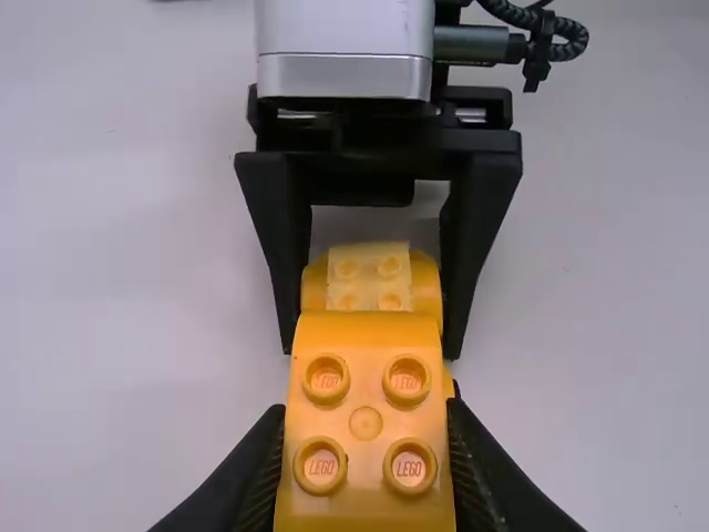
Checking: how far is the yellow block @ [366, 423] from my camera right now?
That's 0.084 m.

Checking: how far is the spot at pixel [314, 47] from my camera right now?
That's 0.100 m.

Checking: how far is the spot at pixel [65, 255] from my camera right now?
That's 0.231 m.

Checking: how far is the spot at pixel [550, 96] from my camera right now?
That's 0.276 m.

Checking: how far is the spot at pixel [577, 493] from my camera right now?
That's 0.152 m.

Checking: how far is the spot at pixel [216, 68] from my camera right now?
That's 0.322 m.

